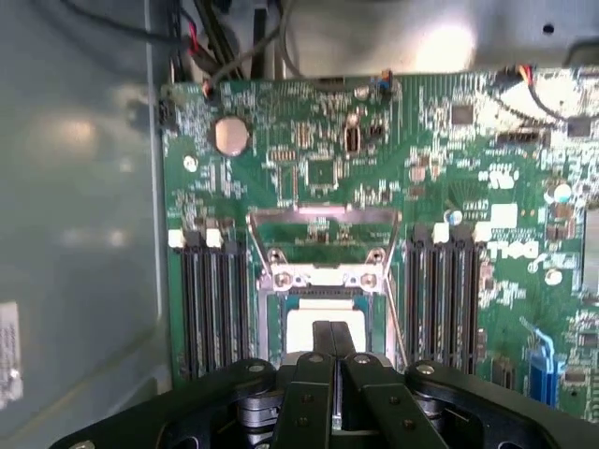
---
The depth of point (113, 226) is 0.165 m.
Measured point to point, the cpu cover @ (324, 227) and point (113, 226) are 0.104 m apart.
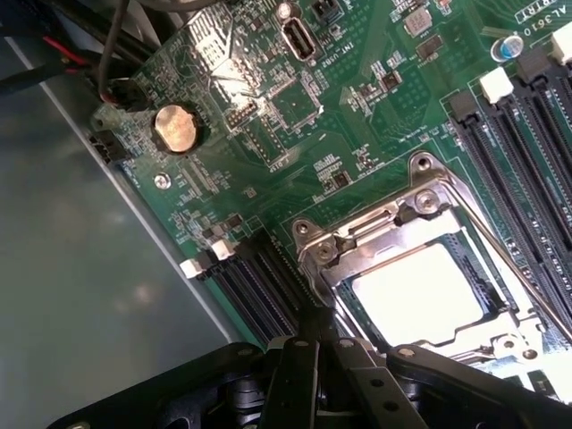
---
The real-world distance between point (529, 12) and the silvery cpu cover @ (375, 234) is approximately 0.087 m.
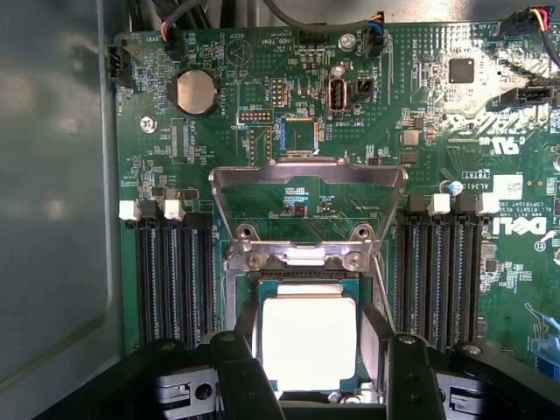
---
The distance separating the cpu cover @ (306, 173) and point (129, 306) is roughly 0.120 m.
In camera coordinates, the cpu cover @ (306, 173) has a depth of 0.105 m.
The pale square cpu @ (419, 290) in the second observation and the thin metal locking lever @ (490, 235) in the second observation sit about 0.037 m from each other.
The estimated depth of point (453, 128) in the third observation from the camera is 0.156 m.
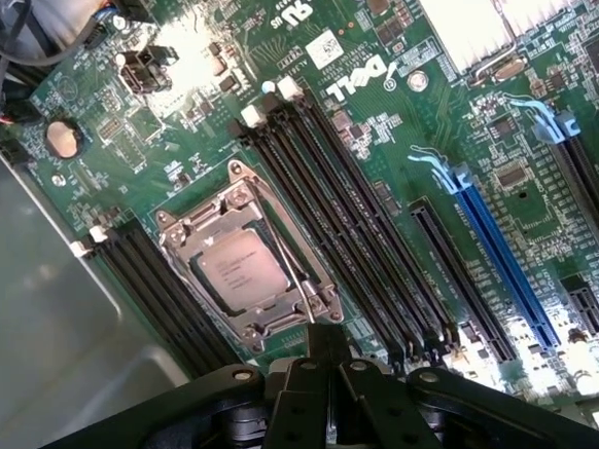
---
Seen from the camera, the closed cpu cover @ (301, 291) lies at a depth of 0.210 m.
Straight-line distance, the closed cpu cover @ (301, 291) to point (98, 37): 0.160 m.
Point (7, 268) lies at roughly 0.206 m from the camera.
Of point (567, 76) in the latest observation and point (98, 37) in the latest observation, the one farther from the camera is point (98, 37) in the latest observation.
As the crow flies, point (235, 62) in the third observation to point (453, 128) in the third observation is 0.105 m.
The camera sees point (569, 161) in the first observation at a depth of 0.186 m.
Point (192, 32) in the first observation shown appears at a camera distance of 0.210 m.
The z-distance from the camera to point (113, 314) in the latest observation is 0.246 m.
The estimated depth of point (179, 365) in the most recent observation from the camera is 0.268 m.
